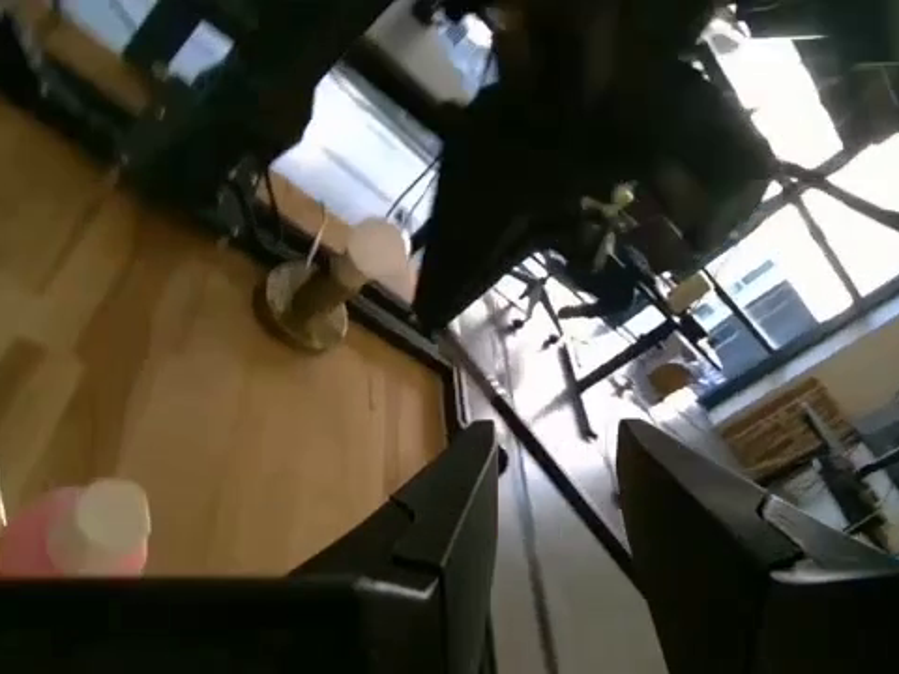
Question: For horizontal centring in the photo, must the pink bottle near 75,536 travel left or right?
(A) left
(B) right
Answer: B

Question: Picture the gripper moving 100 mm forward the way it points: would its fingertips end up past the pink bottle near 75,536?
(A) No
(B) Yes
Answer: B

